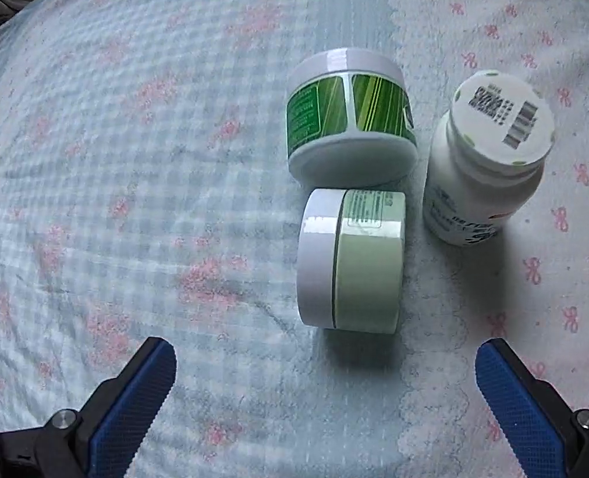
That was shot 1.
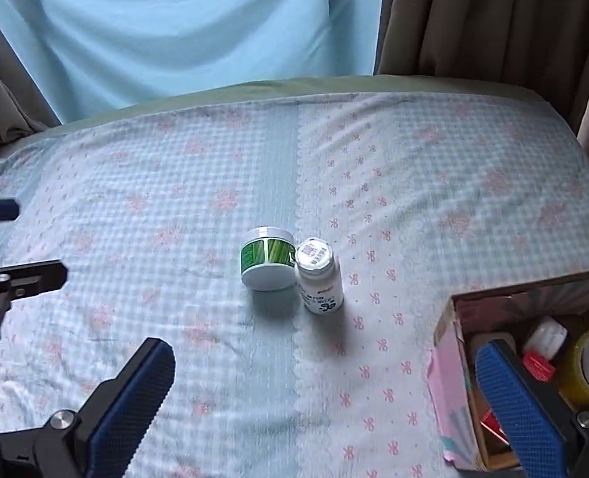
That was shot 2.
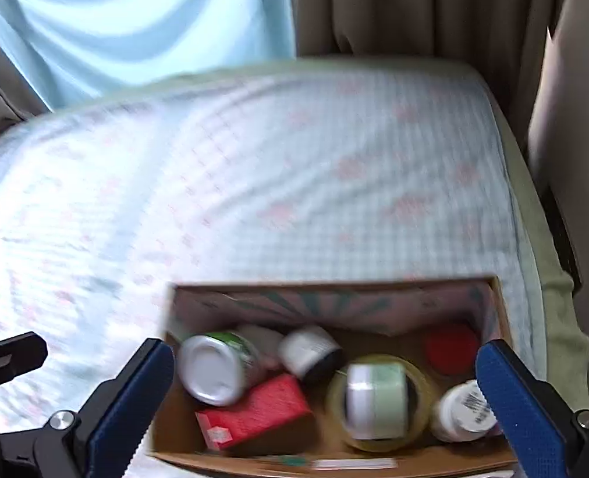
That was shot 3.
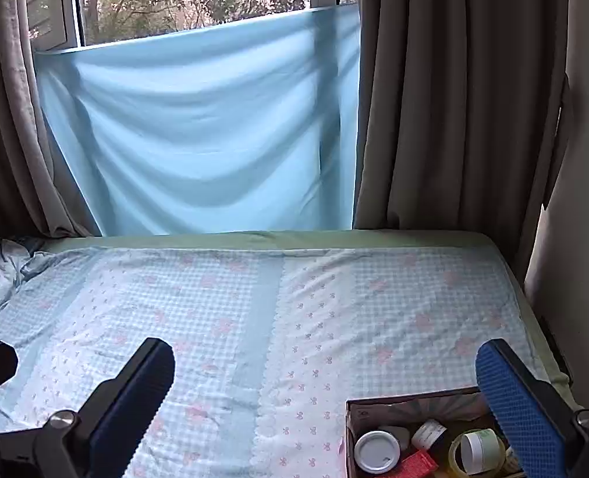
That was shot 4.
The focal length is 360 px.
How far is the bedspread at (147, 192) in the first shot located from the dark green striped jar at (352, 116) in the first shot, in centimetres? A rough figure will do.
16 cm.

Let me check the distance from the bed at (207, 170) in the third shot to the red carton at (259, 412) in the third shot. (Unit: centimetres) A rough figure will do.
39 cm.

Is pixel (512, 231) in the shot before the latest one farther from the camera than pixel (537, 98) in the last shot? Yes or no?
No.

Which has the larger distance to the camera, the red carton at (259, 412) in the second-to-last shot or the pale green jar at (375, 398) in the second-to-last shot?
The red carton.

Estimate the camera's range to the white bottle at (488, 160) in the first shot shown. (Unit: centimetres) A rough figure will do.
10 cm.

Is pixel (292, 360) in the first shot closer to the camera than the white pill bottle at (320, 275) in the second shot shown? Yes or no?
Yes.

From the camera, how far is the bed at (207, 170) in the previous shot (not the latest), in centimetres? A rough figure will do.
57 cm.

